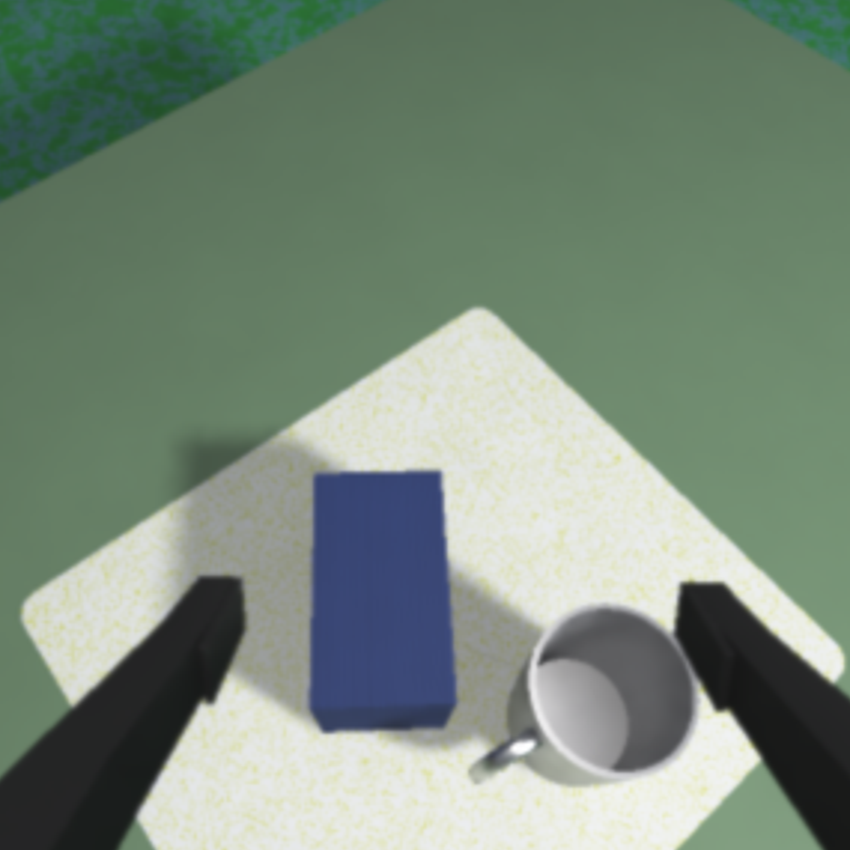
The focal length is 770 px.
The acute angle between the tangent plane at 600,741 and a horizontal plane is 0 degrees.
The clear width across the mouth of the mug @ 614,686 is 7.3 cm.
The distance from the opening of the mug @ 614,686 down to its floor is 9.6 cm.
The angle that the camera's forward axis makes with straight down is 29 degrees.
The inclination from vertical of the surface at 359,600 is 90 degrees.
